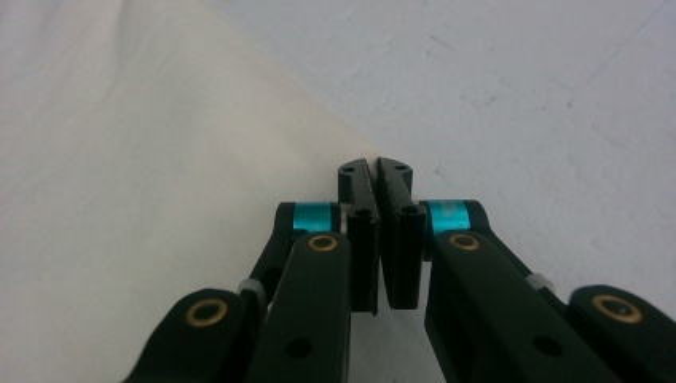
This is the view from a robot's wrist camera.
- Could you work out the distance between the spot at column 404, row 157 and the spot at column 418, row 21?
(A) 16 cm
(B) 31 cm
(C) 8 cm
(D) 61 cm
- (C)
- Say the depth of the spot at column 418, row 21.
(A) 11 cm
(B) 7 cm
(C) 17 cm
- (C)
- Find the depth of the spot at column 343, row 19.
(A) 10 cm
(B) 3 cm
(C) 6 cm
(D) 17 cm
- (D)
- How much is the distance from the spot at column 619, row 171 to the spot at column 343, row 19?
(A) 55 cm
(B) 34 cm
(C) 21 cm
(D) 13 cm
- (D)
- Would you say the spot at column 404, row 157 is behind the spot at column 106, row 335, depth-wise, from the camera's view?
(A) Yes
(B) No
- (A)
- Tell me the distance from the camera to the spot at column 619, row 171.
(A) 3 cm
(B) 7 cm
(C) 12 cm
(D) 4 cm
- (C)
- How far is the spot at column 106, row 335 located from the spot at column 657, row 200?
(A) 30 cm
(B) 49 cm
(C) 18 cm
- (C)
